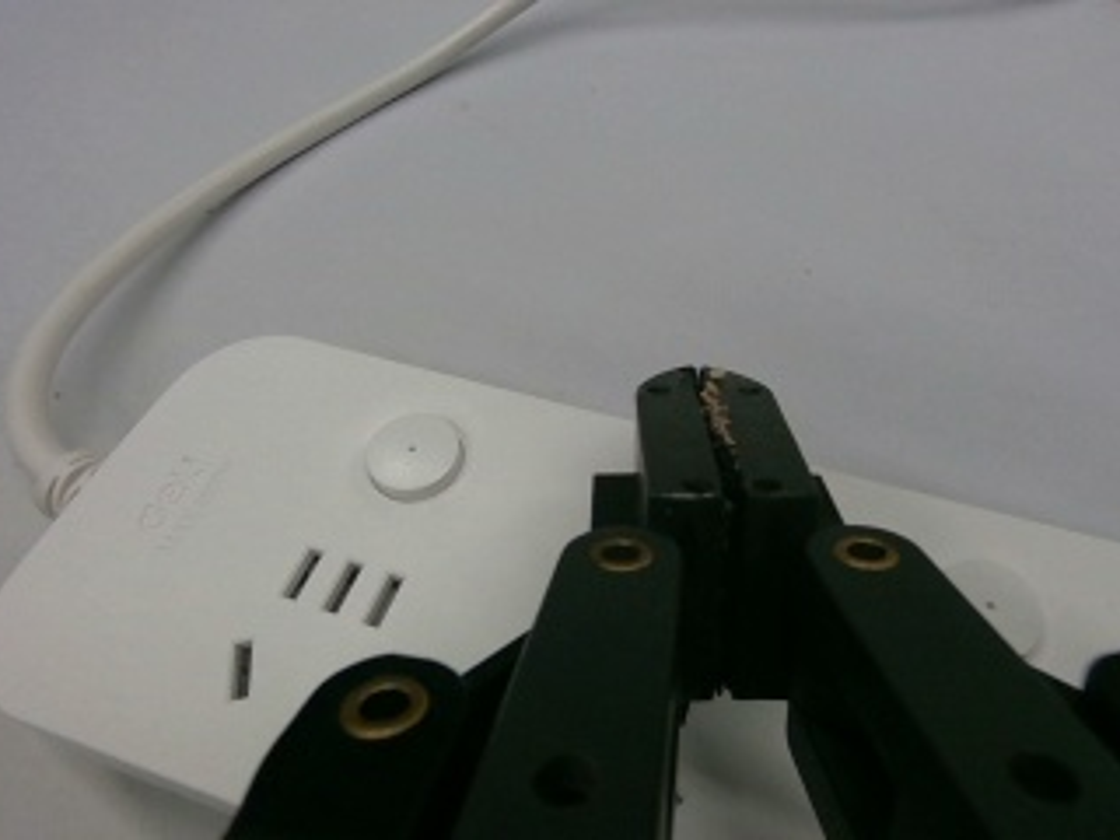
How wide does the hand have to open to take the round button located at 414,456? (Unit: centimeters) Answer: 1.5 centimeters wide.
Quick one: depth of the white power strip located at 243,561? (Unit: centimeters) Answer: 10.7 centimeters, roughly.
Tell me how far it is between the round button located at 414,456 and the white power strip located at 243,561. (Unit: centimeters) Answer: 2.8 centimeters or so.
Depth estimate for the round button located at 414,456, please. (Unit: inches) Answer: I'd estimate 4.6 inches.
